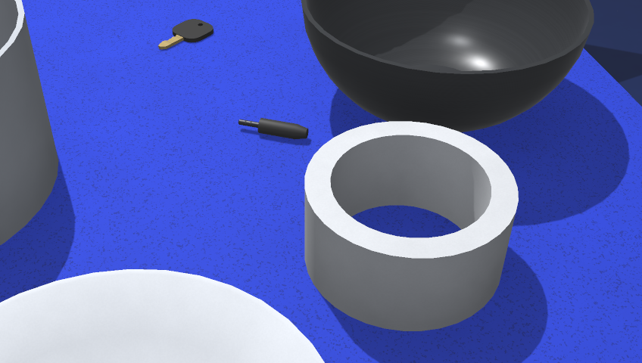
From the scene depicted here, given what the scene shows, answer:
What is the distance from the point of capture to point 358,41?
20.49 inches

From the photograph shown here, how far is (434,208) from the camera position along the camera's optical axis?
0.414 metres

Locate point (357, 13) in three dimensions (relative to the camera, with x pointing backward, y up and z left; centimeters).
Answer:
(-52.3, 11.5, -2.5)

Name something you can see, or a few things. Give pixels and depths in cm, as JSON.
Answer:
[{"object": "plug", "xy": [278, 128], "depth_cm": 46.2}, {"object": "bowl", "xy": [447, 48], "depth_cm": 53.5}]

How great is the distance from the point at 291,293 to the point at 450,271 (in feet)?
0.269

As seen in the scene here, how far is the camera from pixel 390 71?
402 mm

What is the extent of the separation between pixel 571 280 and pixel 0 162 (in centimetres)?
28.8

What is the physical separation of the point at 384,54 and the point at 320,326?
238mm

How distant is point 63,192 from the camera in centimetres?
42.6

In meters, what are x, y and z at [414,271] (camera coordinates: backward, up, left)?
(-0.327, -0.039, -0.040)

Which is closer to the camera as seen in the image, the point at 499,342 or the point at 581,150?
the point at 499,342

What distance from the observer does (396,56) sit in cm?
53.0

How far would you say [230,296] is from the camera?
1.110 feet

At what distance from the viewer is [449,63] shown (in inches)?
20.77

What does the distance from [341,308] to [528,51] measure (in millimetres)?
241

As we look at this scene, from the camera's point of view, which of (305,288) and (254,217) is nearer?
(305,288)

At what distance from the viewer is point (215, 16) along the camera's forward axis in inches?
23.15

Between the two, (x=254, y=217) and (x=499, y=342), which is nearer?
(x=499, y=342)
